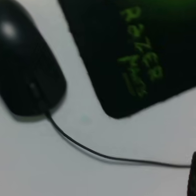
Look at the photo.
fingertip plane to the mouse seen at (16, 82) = 14.5 centimetres.
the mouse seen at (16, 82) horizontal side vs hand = Left.
